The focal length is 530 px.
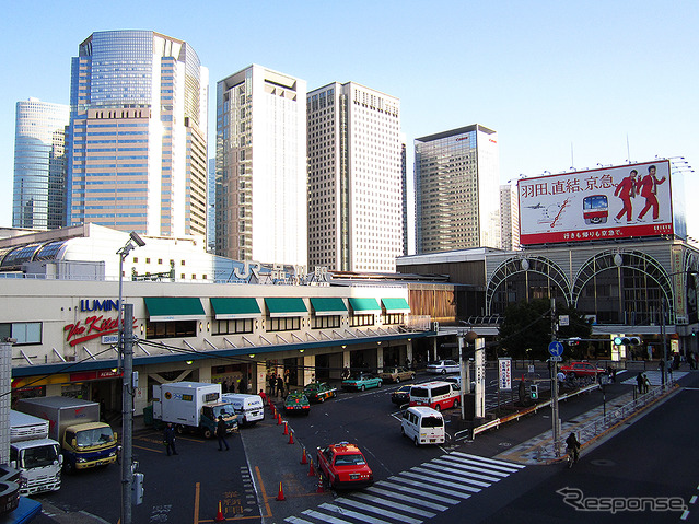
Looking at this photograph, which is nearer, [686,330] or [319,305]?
[319,305]

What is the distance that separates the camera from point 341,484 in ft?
66.0

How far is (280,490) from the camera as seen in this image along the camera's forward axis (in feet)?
65.7

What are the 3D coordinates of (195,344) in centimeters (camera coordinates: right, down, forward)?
(-1177, 627, 4061)

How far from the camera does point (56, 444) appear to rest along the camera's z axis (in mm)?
21642

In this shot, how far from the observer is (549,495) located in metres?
20.0

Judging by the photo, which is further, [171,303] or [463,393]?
[171,303]

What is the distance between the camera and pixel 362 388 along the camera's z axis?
4694 centimetres

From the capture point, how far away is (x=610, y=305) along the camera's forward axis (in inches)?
2878

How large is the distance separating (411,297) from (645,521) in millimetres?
53671

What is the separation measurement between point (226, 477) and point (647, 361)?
62.5 m

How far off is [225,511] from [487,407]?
24.0 meters

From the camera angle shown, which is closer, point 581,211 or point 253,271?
point 253,271

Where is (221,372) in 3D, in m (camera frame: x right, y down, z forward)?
(-10.37, 8.96, 43.11)

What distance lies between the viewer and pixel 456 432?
3072 centimetres

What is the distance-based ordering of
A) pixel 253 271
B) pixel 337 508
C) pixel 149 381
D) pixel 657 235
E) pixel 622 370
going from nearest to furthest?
pixel 337 508 < pixel 149 381 < pixel 253 271 < pixel 622 370 < pixel 657 235

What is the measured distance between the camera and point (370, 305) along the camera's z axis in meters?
59.3

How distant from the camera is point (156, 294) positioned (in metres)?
38.8

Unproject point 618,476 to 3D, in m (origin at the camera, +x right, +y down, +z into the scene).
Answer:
(11.21, 8.93, 22.18)

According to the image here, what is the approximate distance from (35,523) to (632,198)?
7823 centimetres

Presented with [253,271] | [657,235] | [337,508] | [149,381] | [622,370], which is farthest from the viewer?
[657,235]

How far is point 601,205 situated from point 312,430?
62077mm

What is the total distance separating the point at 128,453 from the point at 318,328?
122ft
